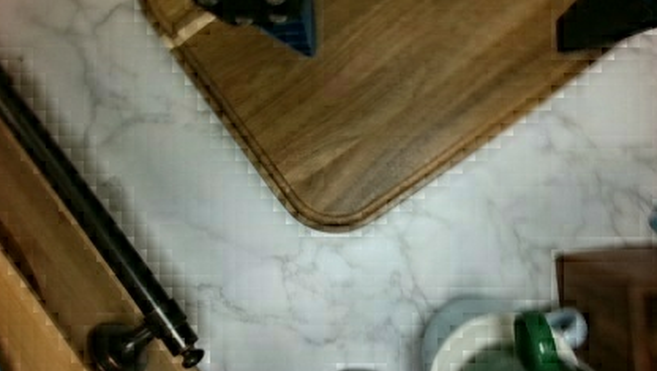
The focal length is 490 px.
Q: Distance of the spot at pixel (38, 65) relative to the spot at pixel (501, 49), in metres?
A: Around 0.408 m.
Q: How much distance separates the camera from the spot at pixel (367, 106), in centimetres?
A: Looks like 41.8 cm.
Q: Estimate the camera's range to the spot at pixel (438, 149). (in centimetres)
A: About 41.5 cm from the camera.
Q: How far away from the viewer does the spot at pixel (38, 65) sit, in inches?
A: It's about 17.4 in away.
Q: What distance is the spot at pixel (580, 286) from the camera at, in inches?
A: I'd say 15.4 in.
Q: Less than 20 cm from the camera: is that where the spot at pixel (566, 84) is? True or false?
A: False
